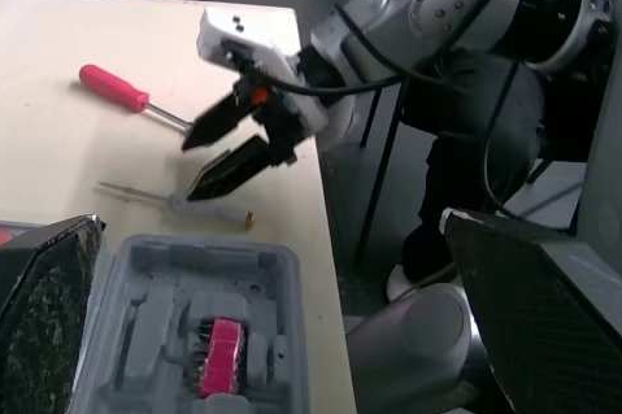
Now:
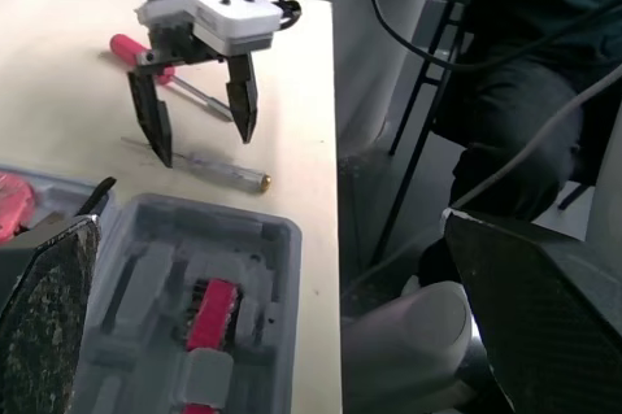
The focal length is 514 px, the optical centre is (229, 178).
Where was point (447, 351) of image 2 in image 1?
[448, 353]
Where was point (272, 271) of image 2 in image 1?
[273, 302]
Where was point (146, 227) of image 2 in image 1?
[142, 269]
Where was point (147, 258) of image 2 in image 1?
[148, 303]
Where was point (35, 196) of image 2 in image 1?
hidden
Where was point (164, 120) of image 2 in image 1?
moved
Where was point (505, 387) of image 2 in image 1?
on the gripper
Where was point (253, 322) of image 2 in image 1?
[263, 359]
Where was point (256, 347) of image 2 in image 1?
[269, 384]
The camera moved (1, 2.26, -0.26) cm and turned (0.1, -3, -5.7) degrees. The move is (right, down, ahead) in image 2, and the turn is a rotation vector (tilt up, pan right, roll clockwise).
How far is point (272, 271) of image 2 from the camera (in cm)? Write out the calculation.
Same point in image 1: (273, 302)
Lens distortion: small
Without the rotation = (273, 302) rotated by (-0.1, 3, 5.7) degrees = (288, 309)
Shift in y = 309 − 271 = 38 px
Pixels from centre = 309 − 178 = 131 px
Depth = (focal length × move down − pixels from centre × move ahead) / shift = (514 × 2.26 − 131 × (-0.26)) / 38 = (1161.64 − (-34.06)) / 38 = 1195.7 / 38 = 31.5 cm
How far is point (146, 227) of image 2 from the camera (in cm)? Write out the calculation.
Same point in image 1: (142, 269)
Lens distortion: small
Without the rotation = (142, 269) rotated by (-0.1, 3, 5.7) degrees = (161, 262)
Shift in y = 262 − 227 = 35 px
Pixels from centre = 262 − 178 = 84 px
Depth = (focal length × move down − pixels from centre × move ahead) / shift = (514 × 2.26 − 84 × (-0.26)) / 35 = (1161.64 − (-21.84)) / 35 = 1183.48 / 35 = 33.8 cm
